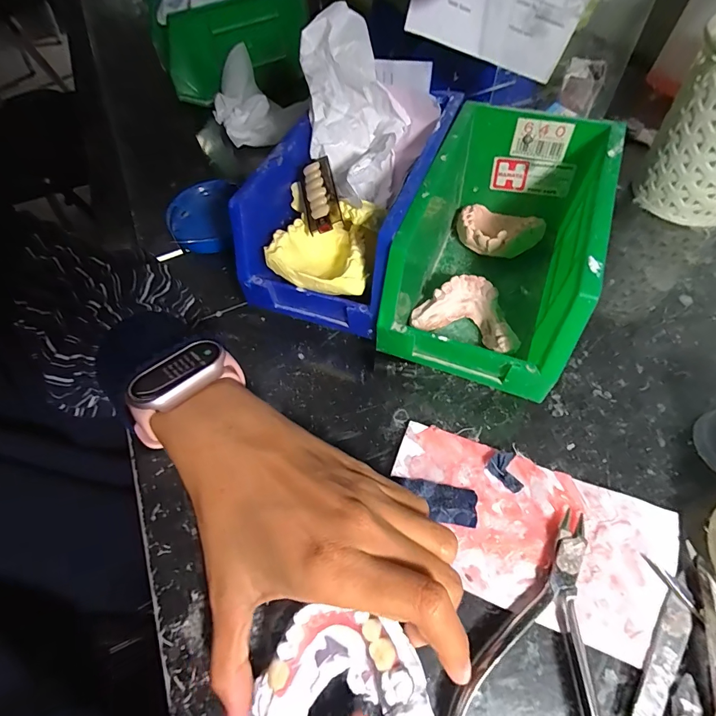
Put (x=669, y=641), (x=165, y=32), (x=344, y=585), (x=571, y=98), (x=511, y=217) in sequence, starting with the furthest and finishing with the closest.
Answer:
(x=165, y=32)
(x=571, y=98)
(x=511, y=217)
(x=669, y=641)
(x=344, y=585)

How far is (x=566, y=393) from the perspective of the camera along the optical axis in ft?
0.805

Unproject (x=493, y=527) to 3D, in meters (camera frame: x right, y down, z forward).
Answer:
(0.072, 0.090, 0.206)

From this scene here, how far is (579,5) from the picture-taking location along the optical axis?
0.237 meters

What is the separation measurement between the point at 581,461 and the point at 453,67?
0.349 metres

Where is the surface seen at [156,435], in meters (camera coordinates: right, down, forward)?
(-0.098, 0.038, 0.188)

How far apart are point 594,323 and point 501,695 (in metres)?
0.225

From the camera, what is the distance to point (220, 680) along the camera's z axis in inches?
6.34

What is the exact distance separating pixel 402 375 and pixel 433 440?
47 mm

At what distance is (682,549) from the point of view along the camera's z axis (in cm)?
19.3

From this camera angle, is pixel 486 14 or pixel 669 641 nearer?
pixel 669 641

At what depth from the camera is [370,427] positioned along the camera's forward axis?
0.792 feet

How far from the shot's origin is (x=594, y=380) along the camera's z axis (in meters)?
0.247

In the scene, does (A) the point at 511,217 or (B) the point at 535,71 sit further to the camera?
(A) the point at 511,217

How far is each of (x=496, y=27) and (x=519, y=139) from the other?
0.069m

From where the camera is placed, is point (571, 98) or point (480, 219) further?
point (571, 98)

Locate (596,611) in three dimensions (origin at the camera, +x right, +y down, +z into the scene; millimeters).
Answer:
(114, 121, 185)

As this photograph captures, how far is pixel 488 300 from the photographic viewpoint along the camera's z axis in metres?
0.259

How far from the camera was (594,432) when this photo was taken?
23.2 cm

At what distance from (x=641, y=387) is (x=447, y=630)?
196 mm

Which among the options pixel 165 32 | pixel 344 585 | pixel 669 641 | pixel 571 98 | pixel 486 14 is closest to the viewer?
pixel 344 585

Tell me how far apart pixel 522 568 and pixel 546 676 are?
0.143 ft

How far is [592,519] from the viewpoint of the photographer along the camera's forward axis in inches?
8.07
